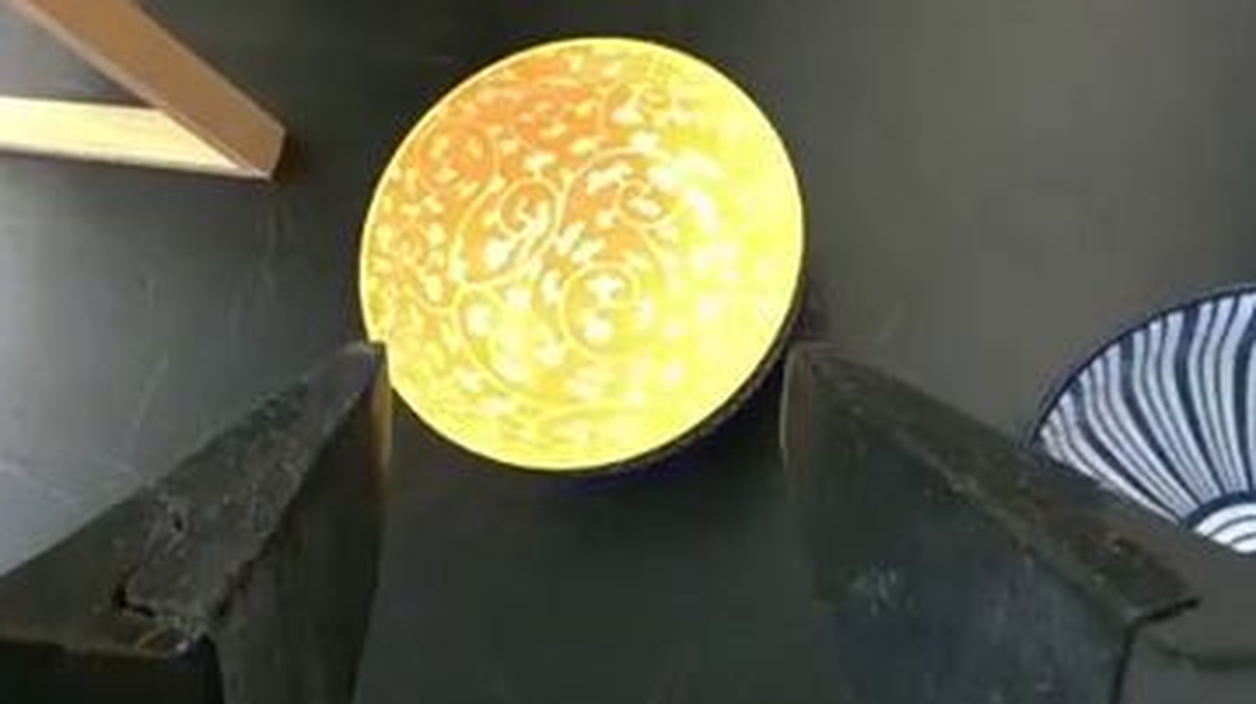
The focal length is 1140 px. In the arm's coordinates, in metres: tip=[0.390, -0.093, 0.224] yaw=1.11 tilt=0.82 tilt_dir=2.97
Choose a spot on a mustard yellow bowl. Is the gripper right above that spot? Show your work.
Mustard yellow bowl: pixel (582, 257)
Where the gripper would land: (778, 598)
Gap right in the picture ≈ -0.048 m
Gap up in the picture ≈ 0.100 m
Picture right, in the arm's axes = (cos(yaw), sin(yaw)) = (cos(1.11), sin(1.11)) = (0.445, 0.896)
Picture up, in the arm's axes = (-sin(yaw), cos(yaw)) = (-0.896, 0.445)
Move = gap right × picture right + gap up × picture up = -0.048 × (0.445, 0.896) + 0.100 × (-0.896, 0.445) = (-0.111, 0.001) m
Goal = tip + move = (0.390, -0.093) + (-0.111, 0.001) = (0.279, -0.092) m
Length of the move = √((-0.111)² + 0.001²) = 0.111 m
Lined up (within 0.02 m)? 0.111 ≥ 0.02, so no
